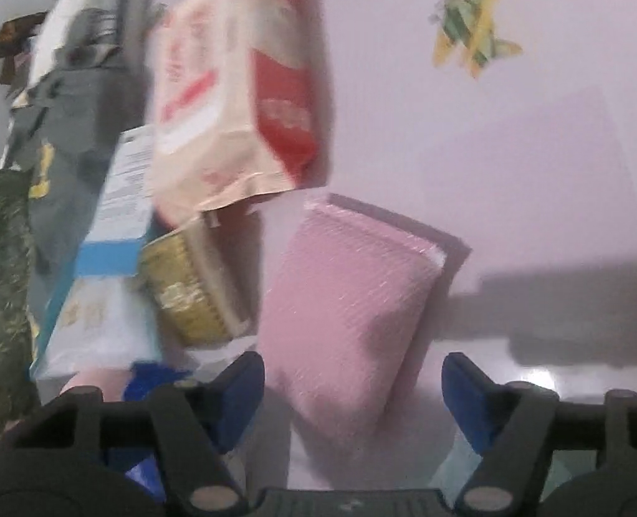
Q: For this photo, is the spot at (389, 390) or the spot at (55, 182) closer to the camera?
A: The spot at (389, 390) is in front.
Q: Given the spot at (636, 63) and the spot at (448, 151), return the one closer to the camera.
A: That's the spot at (636, 63).
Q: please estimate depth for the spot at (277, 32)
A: Depth: 261 mm.
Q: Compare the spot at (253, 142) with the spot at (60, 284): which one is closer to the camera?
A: Looks like the spot at (253, 142).
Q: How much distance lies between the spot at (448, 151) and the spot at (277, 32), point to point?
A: I get 136 mm.
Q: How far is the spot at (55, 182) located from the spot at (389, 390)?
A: About 353 mm, straight-line.
